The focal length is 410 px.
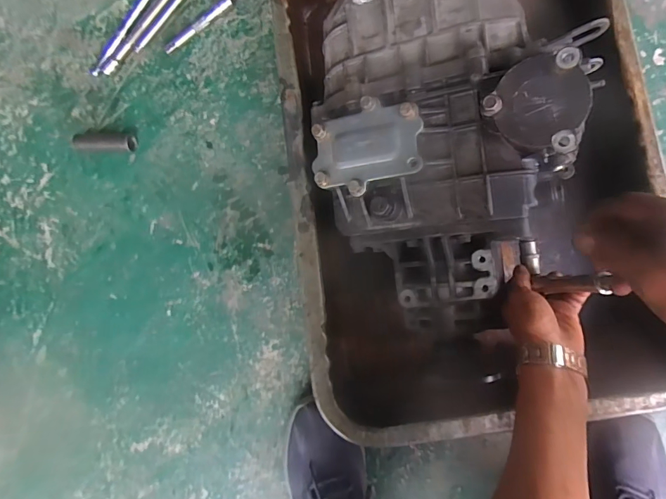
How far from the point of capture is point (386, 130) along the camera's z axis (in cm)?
41.1

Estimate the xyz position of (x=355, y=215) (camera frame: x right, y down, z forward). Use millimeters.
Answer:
(28, -40, 462)

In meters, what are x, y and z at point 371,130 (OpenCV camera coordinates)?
(0.042, -0.125, 0.419)

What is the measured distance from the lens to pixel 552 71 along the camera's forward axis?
314 mm

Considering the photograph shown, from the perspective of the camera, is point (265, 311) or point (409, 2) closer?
point (409, 2)

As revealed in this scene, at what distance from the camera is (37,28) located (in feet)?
2.115

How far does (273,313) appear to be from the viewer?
1.944ft

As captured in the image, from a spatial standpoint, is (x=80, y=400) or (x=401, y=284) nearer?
(x=401, y=284)

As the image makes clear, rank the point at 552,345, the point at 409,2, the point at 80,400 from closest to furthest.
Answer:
the point at 552,345 → the point at 409,2 → the point at 80,400

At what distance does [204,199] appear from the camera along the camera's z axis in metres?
0.610

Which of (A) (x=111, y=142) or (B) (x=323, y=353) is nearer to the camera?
(B) (x=323, y=353)

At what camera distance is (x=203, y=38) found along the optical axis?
24.66 inches

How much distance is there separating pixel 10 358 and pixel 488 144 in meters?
0.691

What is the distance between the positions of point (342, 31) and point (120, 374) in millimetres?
532

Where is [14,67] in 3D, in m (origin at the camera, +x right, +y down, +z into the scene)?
(-0.474, -0.277, 0.644)

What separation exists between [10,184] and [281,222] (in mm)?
399

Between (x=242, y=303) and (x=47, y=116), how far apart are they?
0.410m

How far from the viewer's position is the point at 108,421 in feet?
1.974

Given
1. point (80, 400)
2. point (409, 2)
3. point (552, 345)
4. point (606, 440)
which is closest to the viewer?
point (552, 345)

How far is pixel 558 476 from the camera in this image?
303 millimetres

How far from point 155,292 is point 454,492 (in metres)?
0.485

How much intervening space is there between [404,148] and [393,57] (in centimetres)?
11.1

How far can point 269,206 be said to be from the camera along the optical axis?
0.597 meters
